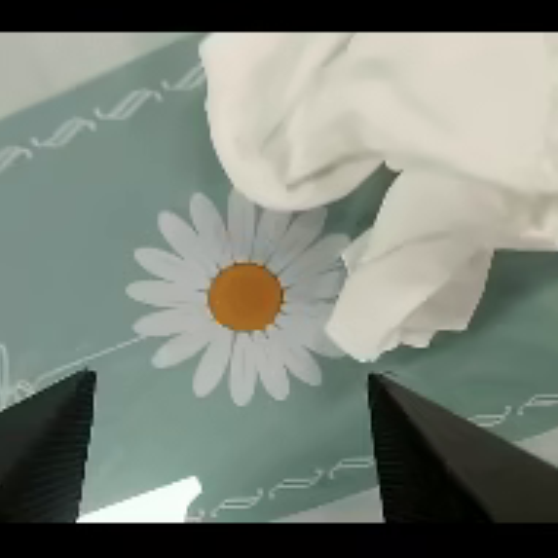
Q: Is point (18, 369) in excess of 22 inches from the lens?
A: No
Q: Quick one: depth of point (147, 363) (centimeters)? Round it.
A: Around 36 centimeters
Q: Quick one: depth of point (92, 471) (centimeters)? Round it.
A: Around 38 centimeters
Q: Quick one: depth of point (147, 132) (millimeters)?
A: Around 336 millimeters
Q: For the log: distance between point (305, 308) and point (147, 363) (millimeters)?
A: Around 87 millimeters
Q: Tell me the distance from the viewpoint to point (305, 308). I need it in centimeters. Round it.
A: Around 36 centimeters
